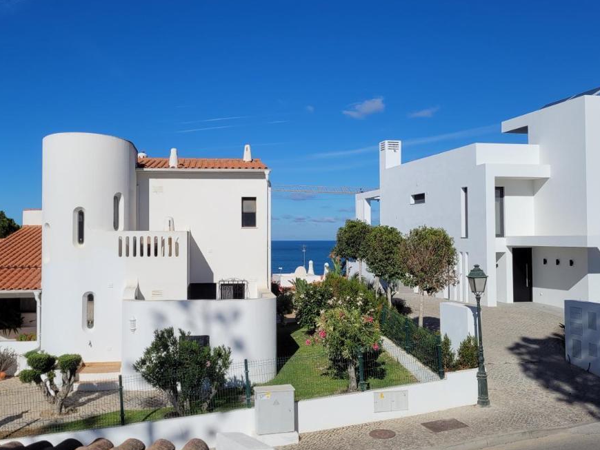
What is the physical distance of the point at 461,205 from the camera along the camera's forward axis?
2559cm

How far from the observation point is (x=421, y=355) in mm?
13747

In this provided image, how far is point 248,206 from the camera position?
1909 centimetres

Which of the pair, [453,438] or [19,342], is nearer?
[453,438]

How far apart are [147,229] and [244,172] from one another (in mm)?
4128

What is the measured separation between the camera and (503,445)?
977 centimetres

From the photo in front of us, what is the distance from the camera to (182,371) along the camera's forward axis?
10744 mm

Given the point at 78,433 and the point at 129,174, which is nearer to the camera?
the point at 78,433

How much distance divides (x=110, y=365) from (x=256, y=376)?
4.35m

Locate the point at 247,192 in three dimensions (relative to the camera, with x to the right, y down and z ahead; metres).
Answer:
(-2.01, -1.22, 18.93)

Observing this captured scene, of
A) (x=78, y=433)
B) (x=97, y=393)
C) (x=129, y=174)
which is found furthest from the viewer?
(x=129, y=174)

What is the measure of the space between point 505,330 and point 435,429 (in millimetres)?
9641

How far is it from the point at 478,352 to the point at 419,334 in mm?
2144

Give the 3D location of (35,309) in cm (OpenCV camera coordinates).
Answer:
(-986, 317, 1830)

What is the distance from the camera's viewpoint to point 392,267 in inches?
840

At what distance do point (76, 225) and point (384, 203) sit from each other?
23.1m

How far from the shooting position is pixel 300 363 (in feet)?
49.6

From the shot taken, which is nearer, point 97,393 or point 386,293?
point 97,393

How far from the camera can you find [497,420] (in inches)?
421

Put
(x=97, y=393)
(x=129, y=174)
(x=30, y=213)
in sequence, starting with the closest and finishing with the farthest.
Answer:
(x=97, y=393)
(x=129, y=174)
(x=30, y=213)

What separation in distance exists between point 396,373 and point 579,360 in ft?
16.8

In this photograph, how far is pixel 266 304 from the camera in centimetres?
1392

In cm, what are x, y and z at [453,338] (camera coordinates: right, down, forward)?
(430, 321, 1433)
